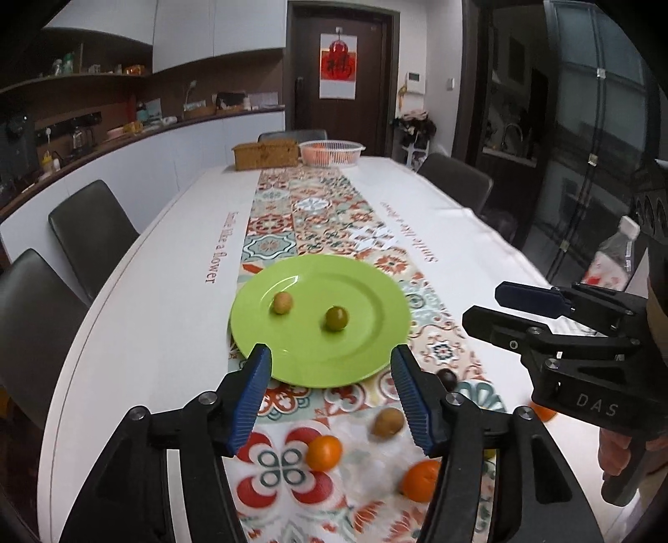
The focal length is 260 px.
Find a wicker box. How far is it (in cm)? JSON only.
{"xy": [274, 153], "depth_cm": 88.7}
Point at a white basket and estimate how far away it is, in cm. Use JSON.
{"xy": [323, 153], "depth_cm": 88.4}
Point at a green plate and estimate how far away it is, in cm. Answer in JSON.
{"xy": [309, 355], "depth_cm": 27.2}
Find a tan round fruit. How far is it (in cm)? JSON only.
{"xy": [390, 421], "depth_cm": 19.7}
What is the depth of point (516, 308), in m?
0.149
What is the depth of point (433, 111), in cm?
174.0
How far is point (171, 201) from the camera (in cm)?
67.8
